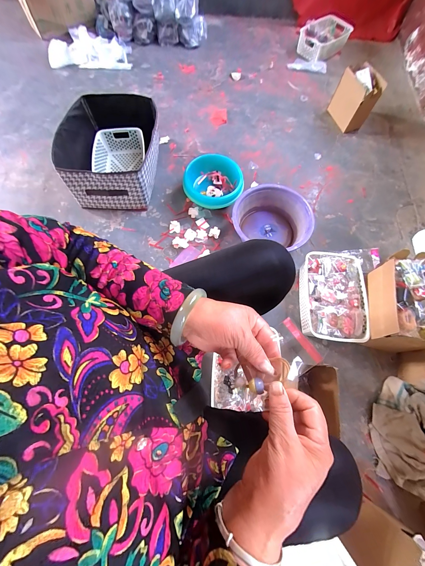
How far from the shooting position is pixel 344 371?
0.75 m

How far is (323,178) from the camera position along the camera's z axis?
103.9 cm

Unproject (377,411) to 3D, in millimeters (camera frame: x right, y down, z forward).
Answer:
(511, 399, 700)

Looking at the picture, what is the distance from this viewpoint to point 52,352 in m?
0.16

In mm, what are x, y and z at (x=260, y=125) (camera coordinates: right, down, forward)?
(249, -809, 1163)

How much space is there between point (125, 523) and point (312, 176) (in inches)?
47.39

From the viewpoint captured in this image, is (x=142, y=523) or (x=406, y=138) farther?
(x=406, y=138)

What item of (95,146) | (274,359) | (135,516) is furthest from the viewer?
(95,146)

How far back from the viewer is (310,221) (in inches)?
32.08

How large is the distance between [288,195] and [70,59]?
2026 millimetres

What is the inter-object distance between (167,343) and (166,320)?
0.08m

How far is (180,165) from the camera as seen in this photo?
101.4 centimetres

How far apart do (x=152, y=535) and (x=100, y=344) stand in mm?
147

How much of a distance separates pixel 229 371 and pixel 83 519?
0.54 meters

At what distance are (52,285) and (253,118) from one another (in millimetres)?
1337

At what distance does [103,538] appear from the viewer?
14.4 centimetres

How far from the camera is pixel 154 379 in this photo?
231 mm

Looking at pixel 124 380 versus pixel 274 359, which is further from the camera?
pixel 274 359

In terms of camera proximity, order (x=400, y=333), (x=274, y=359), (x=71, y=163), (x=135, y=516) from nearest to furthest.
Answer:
(x=135, y=516), (x=274, y=359), (x=400, y=333), (x=71, y=163)

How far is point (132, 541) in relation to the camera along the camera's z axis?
0.16 m

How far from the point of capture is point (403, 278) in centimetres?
64.1

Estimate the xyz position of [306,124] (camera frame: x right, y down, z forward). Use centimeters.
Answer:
(47.6, -80.2, 114.2)

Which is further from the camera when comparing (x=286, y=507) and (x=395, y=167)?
(x=395, y=167)
